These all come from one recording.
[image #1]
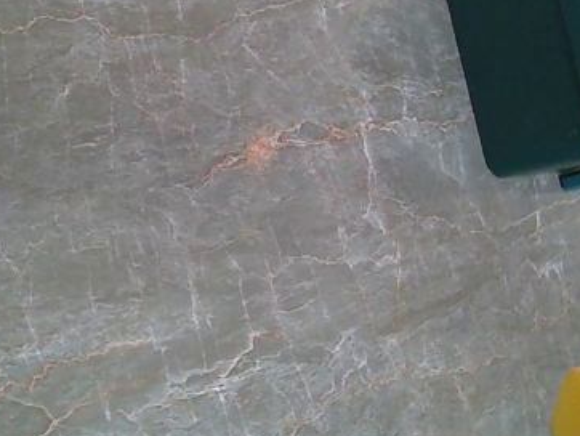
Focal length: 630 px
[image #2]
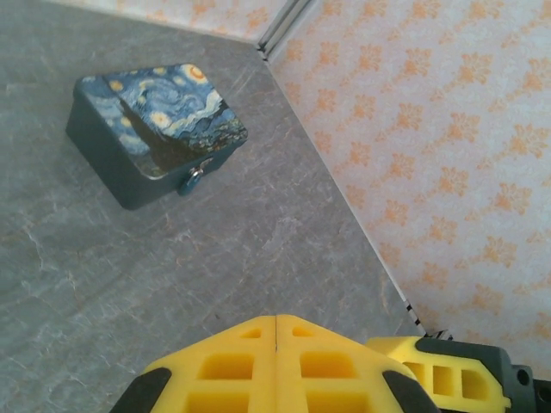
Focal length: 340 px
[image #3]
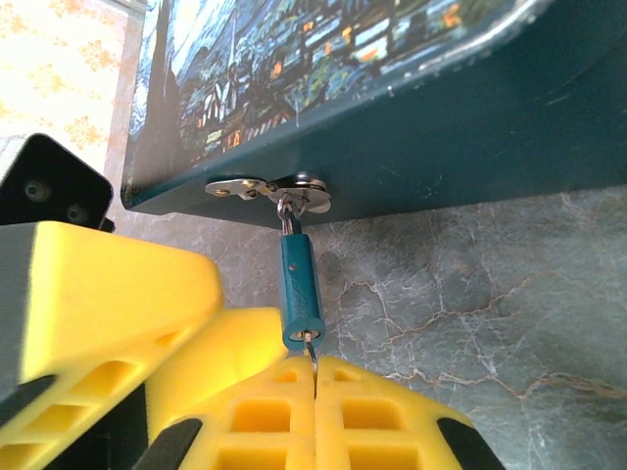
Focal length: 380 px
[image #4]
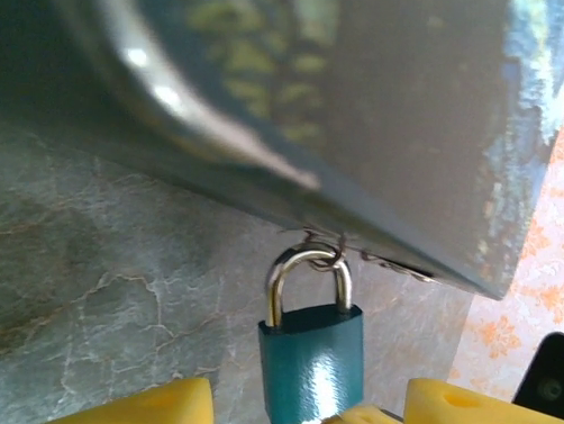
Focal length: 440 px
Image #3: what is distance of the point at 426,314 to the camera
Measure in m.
Its depth is about 0.126 m.
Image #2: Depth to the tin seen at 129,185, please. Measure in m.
The depth is 0.347 m.
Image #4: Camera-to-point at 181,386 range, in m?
0.085 m from the camera.
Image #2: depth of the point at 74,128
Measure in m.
0.364 m.
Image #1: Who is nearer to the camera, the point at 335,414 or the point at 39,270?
The point at 39,270 is the nearer one.
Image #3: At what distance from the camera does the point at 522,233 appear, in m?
I'd estimate 0.106 m.
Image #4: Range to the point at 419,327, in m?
It's 0.355 m away.
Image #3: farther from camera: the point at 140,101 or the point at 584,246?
The point at 140,101, I'd say.
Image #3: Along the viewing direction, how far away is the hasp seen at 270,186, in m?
Approximately 0.100 m.
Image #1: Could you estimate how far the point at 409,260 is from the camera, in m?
Estimated at 0.297 m.
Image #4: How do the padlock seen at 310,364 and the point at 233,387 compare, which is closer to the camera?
The padlock seen at 310,364, I think.
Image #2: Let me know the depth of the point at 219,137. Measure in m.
Around 0.415 m.
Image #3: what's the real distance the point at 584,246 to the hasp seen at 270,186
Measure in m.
About 0.081 m, straight-line.
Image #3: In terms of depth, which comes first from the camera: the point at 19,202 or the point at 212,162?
That would be the point at 212,162.
